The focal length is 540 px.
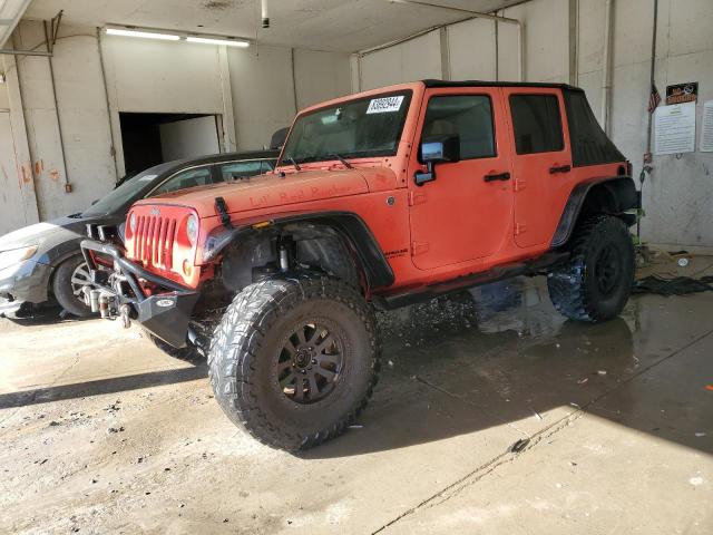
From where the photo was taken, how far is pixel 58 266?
18.2ft

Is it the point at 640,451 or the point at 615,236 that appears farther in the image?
the point at 615,236

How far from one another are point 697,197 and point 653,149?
35.3 inches

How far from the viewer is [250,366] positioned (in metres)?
2.56

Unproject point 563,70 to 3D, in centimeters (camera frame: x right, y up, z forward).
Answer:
(326, 310, 854)

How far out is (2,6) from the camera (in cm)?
590

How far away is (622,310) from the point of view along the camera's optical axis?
15.7 ft

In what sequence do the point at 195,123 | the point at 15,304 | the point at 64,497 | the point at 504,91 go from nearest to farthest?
the point at 64,497, the point at 504,91, the point at 15,304, the point at 195,123

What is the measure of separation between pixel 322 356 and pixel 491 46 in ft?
27.3

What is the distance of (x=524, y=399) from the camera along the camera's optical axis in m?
3.29

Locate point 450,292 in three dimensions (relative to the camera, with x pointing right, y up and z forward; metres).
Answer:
(0.63, -0.17, 3.63)

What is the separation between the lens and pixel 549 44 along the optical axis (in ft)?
28.4

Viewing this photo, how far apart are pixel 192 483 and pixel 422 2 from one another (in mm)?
8042

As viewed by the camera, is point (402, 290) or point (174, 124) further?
point (174, 124)

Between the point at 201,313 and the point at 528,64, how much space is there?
7.86m

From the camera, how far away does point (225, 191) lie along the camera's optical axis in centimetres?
293

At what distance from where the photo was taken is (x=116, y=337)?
5074mm

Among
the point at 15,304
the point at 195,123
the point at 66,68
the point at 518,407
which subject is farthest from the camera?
the point at 195,123

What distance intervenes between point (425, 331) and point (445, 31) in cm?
752

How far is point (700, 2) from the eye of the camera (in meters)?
6.95

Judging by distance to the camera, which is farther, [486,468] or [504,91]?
[504,91]

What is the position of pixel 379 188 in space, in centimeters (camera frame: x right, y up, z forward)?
(13, 46, 318)

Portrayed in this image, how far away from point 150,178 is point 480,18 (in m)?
6.69
